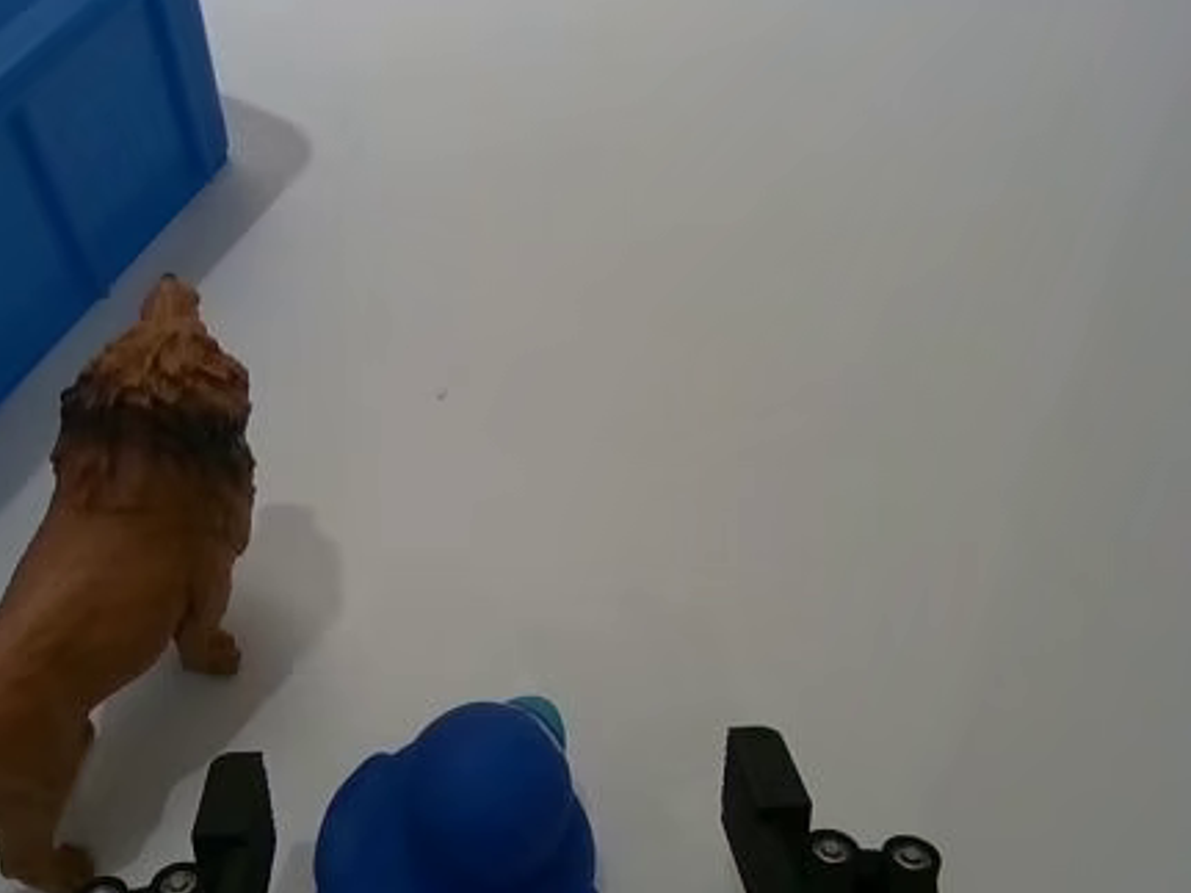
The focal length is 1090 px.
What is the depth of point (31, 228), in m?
0.234
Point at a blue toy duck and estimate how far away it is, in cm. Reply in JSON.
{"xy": [454, 844], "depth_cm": 15.3}
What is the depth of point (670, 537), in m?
0.227
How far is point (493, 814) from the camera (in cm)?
15.2
